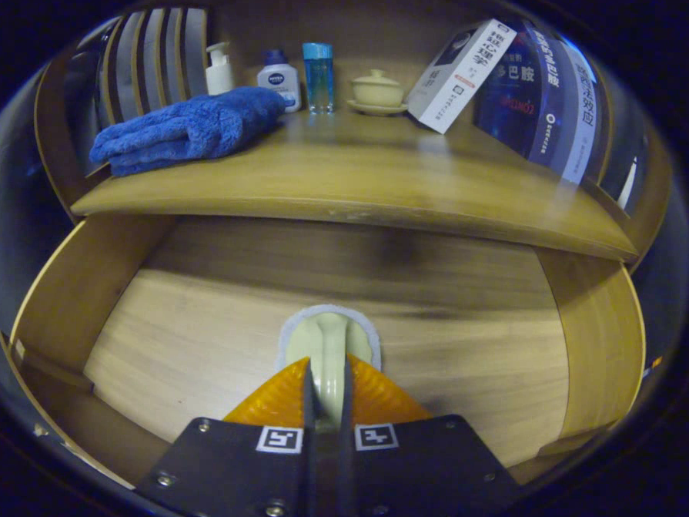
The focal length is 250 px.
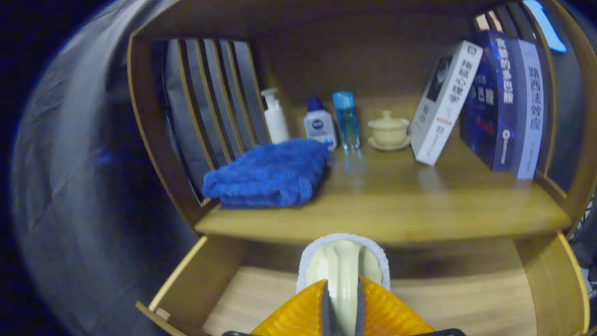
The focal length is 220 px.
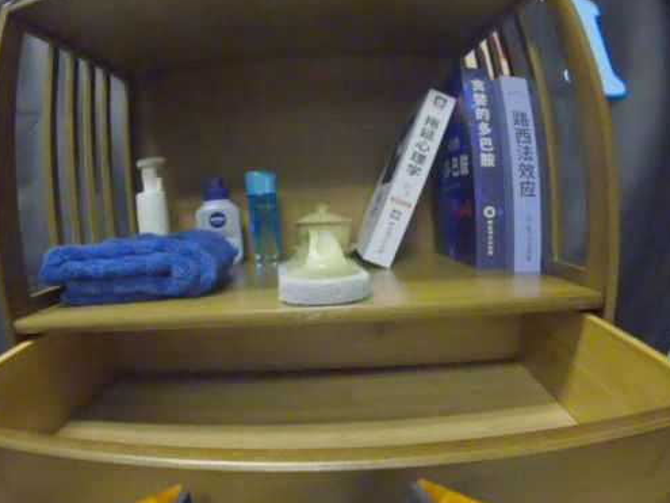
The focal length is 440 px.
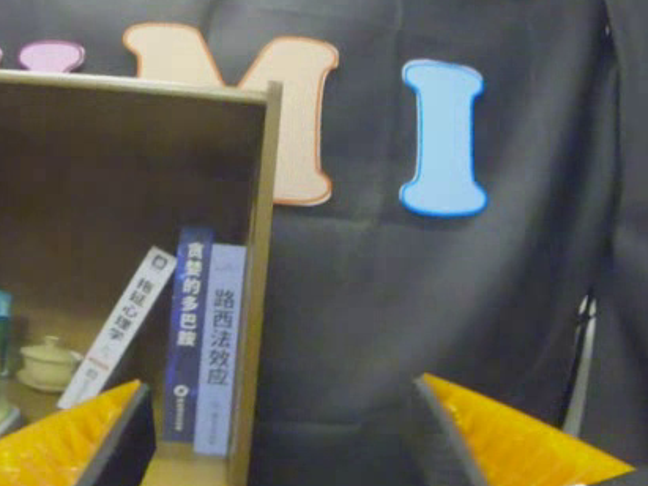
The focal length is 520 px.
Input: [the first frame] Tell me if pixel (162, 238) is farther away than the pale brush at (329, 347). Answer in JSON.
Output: {"answer": true}
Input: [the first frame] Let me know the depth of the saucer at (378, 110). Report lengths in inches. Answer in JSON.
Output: {"answer_in": 10.6}
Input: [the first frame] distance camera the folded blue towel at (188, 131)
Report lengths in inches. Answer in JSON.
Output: {"answer_in": 5.3}
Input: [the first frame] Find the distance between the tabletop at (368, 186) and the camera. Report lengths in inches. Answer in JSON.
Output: {"answer_in": 5.0}
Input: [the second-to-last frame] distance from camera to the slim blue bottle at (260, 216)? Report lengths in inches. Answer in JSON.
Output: {"answer_in": 23.4}
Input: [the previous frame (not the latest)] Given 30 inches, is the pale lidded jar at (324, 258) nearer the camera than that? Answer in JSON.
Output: {"answer": true}
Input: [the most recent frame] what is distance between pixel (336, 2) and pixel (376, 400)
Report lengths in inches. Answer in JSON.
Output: {"answer_in": 32.0}
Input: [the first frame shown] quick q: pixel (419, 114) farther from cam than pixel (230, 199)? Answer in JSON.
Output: {"answer": true}
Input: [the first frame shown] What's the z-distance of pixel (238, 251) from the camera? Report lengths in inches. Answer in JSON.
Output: {"answer_in": 10.0}
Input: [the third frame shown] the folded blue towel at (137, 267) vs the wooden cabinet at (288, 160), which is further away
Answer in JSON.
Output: {"answer": "wooden cabinet"}
